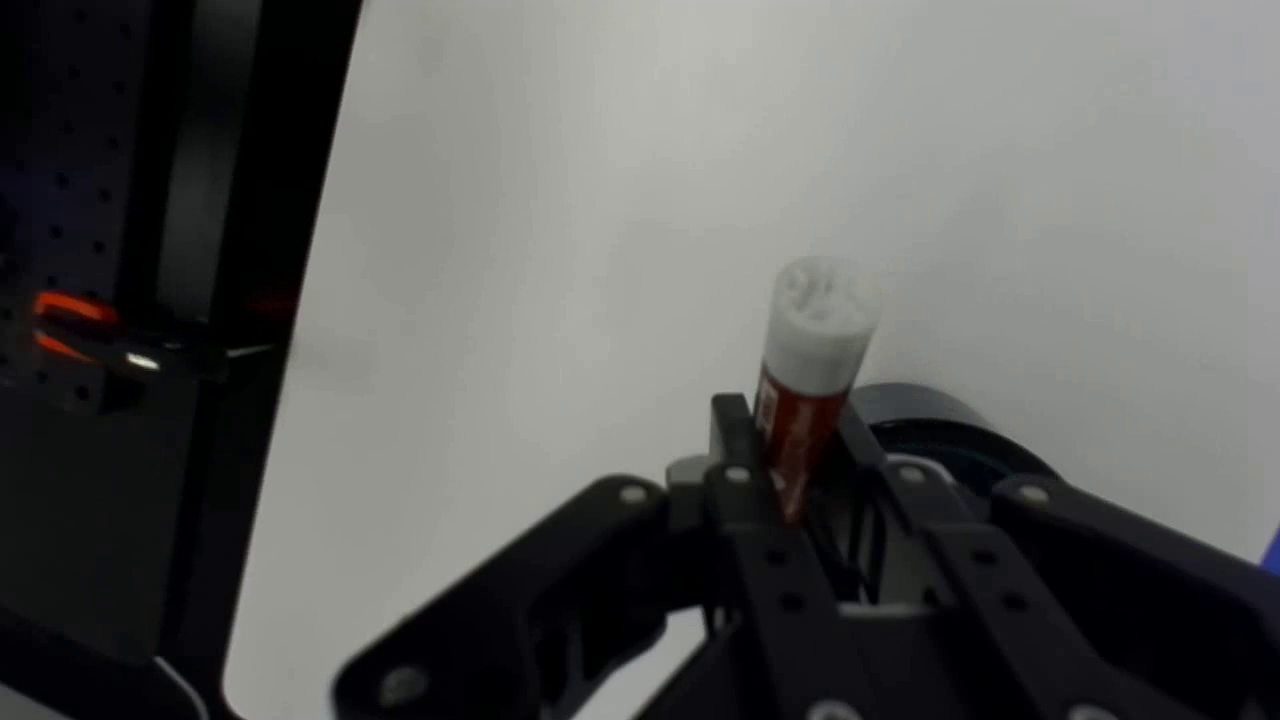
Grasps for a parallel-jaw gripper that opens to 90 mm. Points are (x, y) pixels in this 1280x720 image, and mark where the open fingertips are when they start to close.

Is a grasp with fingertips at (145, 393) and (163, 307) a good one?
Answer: Yes

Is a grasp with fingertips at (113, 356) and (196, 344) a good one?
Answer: No

